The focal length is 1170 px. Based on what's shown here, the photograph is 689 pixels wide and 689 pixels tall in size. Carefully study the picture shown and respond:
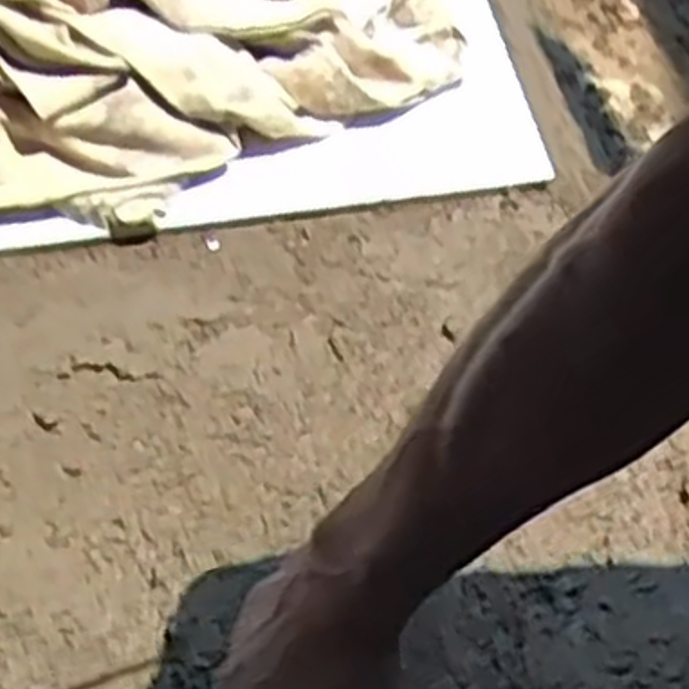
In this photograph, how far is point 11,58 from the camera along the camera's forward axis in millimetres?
786

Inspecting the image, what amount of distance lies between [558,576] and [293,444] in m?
0.18

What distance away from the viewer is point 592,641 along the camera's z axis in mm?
652

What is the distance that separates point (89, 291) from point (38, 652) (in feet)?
0.82

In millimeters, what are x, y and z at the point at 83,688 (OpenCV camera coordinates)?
(-142, 188, 639)

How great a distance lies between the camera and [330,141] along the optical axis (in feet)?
2.83

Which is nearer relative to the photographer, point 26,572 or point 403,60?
point 26,572

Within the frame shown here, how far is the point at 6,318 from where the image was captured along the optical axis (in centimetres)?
76.9

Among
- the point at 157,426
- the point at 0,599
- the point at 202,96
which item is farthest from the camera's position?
the point at 202,96

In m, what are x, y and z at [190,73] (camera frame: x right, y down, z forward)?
(-0.104, -0.183, 0.804)

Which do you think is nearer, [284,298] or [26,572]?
[26,572]

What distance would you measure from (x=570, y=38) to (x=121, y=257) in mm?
583

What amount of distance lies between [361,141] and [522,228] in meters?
0.14

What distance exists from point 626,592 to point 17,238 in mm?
463

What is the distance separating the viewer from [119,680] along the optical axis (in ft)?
2.10

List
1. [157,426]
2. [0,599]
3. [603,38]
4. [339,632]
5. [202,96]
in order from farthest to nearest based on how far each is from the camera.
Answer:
[603,38]
[202,96]
[157,426]
[0,599]
[339,632]

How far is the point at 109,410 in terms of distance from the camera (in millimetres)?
744

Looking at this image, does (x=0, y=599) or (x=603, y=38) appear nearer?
(x=0, y=599)

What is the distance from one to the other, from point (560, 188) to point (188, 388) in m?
0.32

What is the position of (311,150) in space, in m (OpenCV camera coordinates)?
(-0.024, -0.140, 0.853)

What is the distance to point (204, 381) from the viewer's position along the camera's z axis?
29.77 inches

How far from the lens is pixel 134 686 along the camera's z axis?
0.64 metres

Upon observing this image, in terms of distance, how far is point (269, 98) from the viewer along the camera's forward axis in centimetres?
83.3
